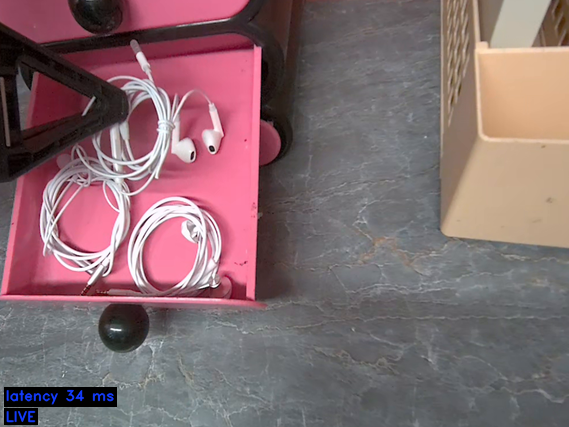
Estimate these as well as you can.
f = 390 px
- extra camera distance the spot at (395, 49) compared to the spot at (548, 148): 20.0 cm
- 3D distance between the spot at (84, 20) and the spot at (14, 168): 9.2 cm
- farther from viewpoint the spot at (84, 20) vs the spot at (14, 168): The spot at (84, 20)
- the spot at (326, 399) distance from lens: 23.4 cm
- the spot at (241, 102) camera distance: 27.5 cm
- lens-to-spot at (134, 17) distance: 23.7 cm
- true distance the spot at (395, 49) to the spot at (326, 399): 31.7 cm
